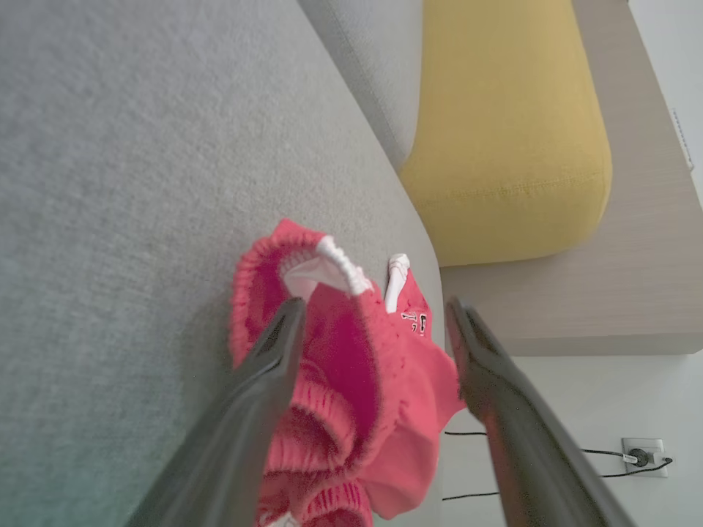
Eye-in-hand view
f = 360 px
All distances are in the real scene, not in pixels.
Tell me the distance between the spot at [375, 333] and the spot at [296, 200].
0.139 m or so.

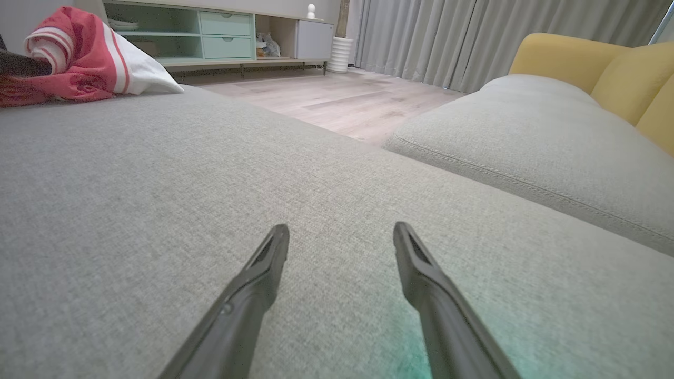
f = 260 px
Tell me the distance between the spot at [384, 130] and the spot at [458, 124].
1.130 m or so.

